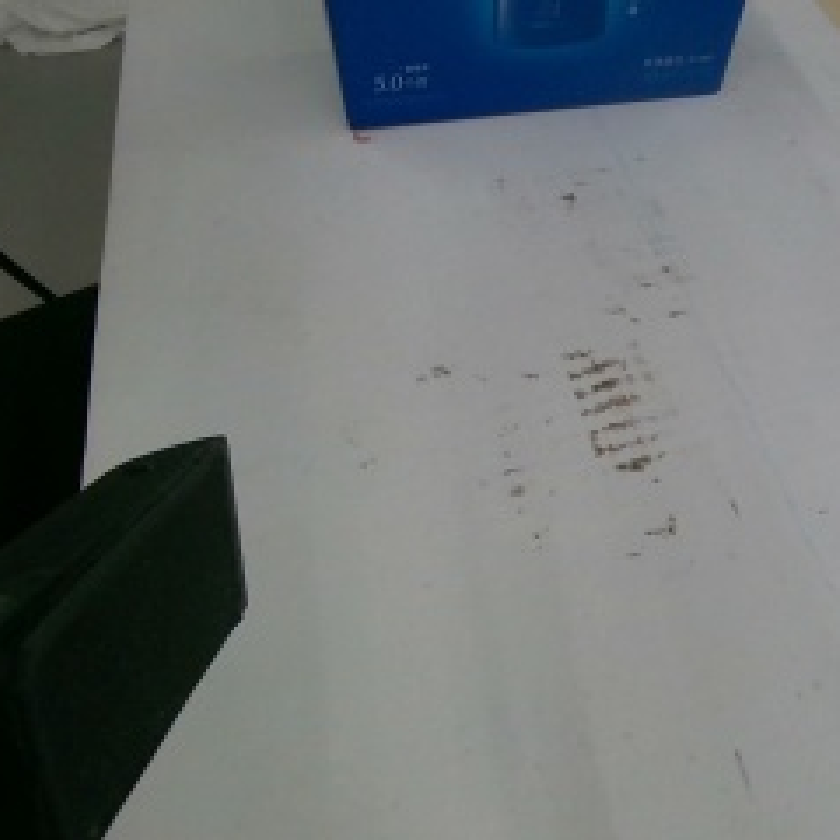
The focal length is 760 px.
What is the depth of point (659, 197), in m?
0.45
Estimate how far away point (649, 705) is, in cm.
28.7
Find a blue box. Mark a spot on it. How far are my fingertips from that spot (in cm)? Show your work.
Where the fingertips would meet: pixel (594, 463), depth ≈ 11.2 cm
Blue box: pixel (446, 61), depth ≈ 44.5 cm
Ahead = object depth - fingertip depth = 44.5 - 11.2 = 33.3 cm
Right of the fingertips ≈ -6.0 cm
Down from the fingertips ≈ -21.6 cm
Straight-line distance = √(ahead² + right² + down²) = √(33.3² + (-6.0)² + (-21.6)²) = 40.1 cm
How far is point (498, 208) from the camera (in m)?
0.44
